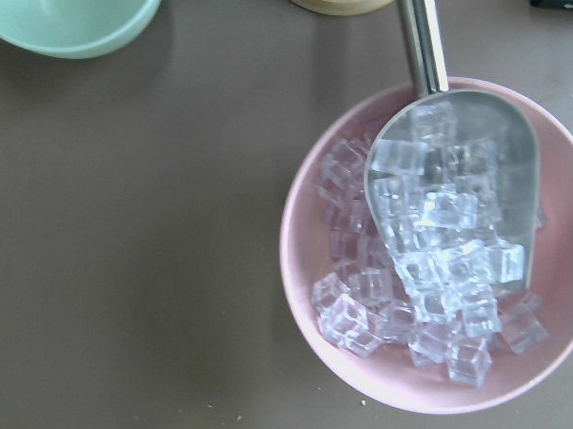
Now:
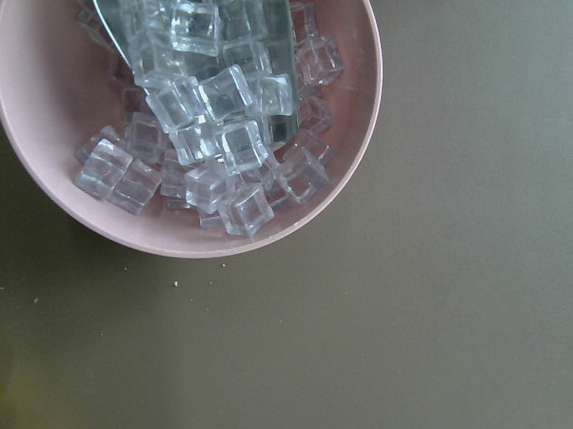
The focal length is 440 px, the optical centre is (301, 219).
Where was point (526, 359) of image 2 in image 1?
out of view
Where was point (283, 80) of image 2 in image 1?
[517, 250]
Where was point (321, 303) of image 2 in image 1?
[493, 422]
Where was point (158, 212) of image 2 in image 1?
[375, 351]
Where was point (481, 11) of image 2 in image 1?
out of view
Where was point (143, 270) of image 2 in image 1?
[334, 389]
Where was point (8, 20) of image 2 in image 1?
[291, 206]
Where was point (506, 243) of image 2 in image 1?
out of view
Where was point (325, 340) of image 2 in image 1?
out of view
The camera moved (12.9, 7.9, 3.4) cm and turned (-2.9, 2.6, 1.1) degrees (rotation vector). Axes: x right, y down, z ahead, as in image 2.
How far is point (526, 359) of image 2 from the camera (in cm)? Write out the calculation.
Same point in image 1: out of view, so can't triangulate
Estimated depth ≈ 36.5 cm
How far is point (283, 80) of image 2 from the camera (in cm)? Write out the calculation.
Same point in image 1: (517, 250)
Lens distortion: small
Corrected for the turn = (517, 250) rotated by (2.9, -2.6, -1.1) degrees = (493, 223)
Disparity in x = 493 - 283 = 210 px
Pixels from centre = 493 - 301 = 192 px
Depth = (focal length · move right - pixels from centre · move ahead) / disparity = (440 · 12.9 - 192 · 3.4) / 210 = (5676 - 652.8) / 210 = 5023.2 / 210 = 23.9 cm
